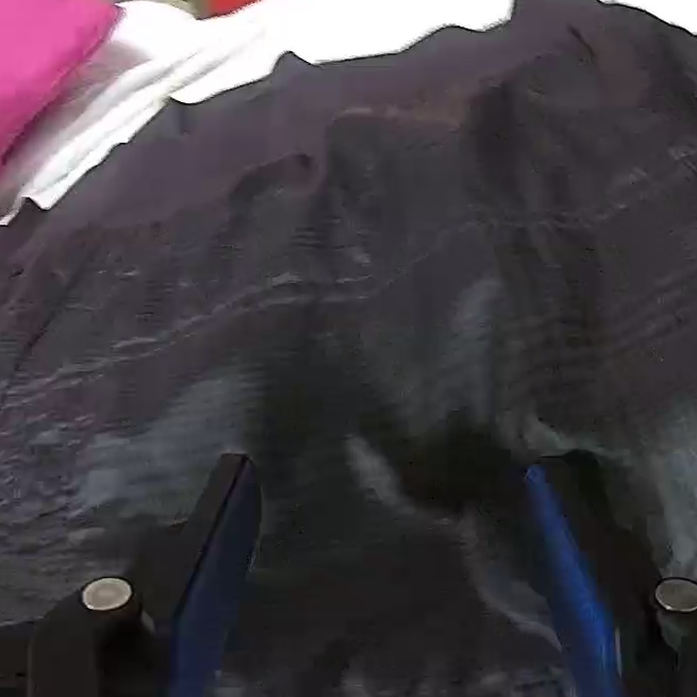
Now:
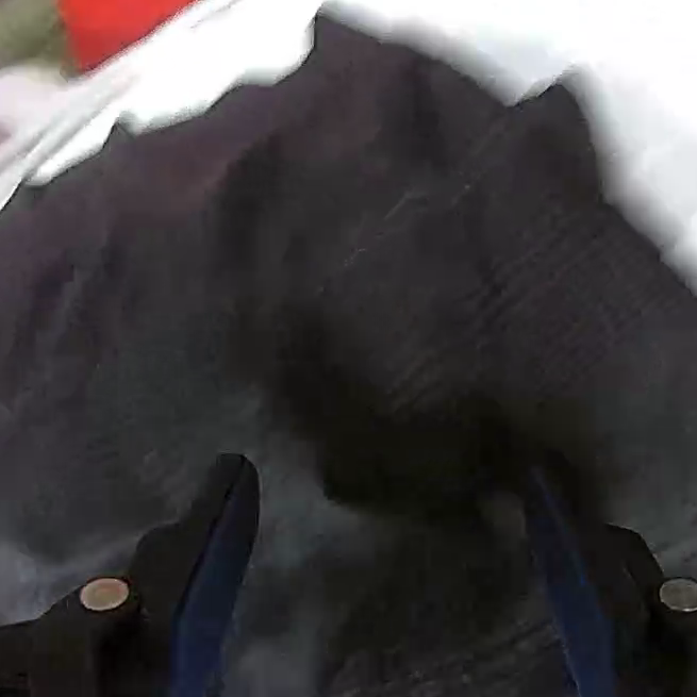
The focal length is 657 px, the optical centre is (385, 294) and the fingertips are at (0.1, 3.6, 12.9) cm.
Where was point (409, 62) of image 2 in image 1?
[654, 26]
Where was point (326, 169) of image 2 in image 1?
[582, 113]
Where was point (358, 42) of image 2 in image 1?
[583, 2]
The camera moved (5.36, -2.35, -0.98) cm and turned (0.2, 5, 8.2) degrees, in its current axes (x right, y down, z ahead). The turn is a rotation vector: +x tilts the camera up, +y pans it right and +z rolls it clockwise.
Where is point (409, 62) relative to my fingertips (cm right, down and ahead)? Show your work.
Match in image 1: (654, 26)
Lens distortion: too large to triangulate
Depth by eye ≈ 22.9 cm
Right of the camera ≈ 0.9 cm
Down from the camera ≈ -8.5 cm
From the fingertips = (right, down, depth) − fingertips = (0.9, -8.5, 22.9) − (0.1, 3.6, 12.9) = (0.8, -12.1, 10.0) cm
Between the fingers? no
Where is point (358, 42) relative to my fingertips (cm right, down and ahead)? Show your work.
Match in image 1: (583, 2)
Lens distortion: too large to triangulate
Depth by eye ≈ 26.7 cm
Right of the camera ≈ -1.2 cm
Down from the camera ≈ -10.9 cm
From the fingertips = (right, down, depth) − fingertips = (-1.2, -10.9, 26.7) − (0.1, 3.6, 12.9) = (-1.3, -14.5, 13.8) cm
Between the fingers? no
